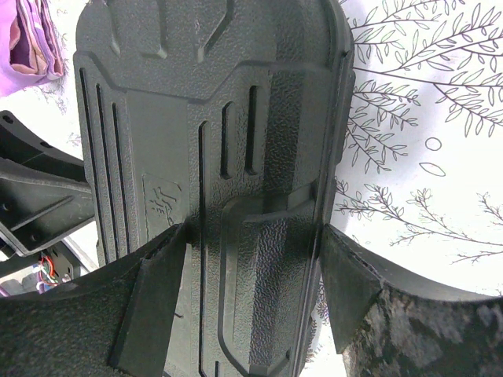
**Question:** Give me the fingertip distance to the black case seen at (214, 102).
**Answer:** about 7 cm

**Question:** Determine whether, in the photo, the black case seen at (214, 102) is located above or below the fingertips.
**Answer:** above

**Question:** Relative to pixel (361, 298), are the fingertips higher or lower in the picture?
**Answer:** higher

